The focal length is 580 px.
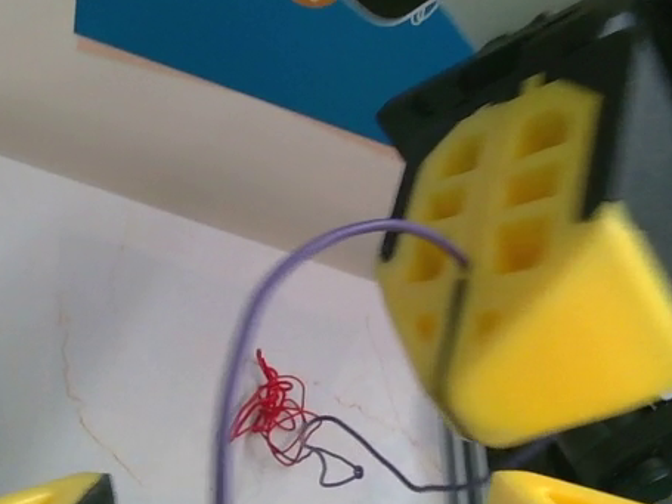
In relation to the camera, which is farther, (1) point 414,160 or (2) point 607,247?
(1) point 414,160

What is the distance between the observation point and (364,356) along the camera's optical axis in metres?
0.536

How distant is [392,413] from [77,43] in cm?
49.8

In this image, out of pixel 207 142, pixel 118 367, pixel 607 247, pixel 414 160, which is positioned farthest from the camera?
pixel 207 142

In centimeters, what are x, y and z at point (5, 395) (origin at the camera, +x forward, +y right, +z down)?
(37.2, -22.5, 9.7)

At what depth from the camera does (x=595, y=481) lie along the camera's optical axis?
349 millimetres

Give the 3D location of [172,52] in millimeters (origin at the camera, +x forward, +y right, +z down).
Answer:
(607, -172, -208)

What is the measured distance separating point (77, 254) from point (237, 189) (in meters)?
0.217

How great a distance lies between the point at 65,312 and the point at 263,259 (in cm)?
21.5

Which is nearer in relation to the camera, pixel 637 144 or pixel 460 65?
pixel 637 144

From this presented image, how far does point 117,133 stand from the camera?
0.657m

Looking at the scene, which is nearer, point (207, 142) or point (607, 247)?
point (607, 247)

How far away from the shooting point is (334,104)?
2.034 feet

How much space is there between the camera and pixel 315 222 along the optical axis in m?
0.691

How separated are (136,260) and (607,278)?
502mm

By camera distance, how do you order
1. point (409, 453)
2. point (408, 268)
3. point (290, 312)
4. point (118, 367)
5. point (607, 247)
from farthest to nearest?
point (290, 312)
point (409, 453)
point (118, 367)
point (408, 268)
point (607, 247)

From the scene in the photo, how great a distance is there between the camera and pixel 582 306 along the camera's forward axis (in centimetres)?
8.8

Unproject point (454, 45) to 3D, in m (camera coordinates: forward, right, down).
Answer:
(0.582, 0.113, -0.199)

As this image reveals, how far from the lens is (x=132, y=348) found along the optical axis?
446 mm

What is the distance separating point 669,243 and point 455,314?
0.113 feet

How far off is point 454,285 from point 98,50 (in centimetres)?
61.9

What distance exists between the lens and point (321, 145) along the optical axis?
643 mm

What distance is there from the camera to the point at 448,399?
0.092 m
